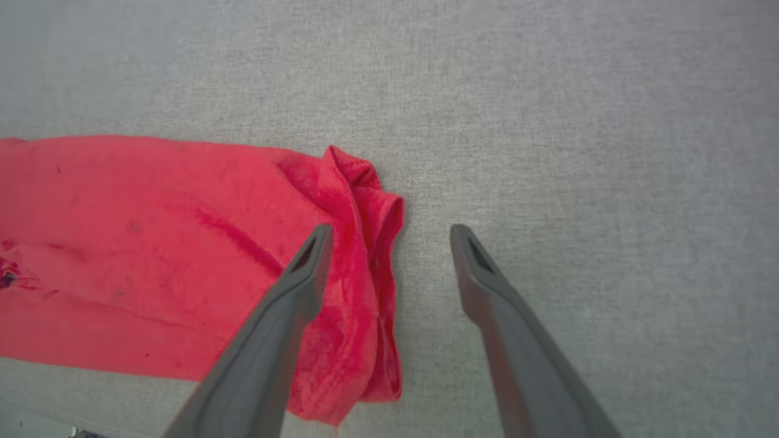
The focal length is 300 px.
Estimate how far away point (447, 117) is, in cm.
15.6
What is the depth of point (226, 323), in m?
0.15
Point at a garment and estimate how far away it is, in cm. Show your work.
Location: (155, 227)
Opposite edges: (195, 379), (206, 143)
Apparent size = √((206 − 195)² + (379 − 143)²) = 236 px
True size ≈ 13.4 cm
Depth = focal length × true size ÷ apparent size = 300 × 13.4 ÷ 236 = 17.0 cm
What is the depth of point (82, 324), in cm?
17.5
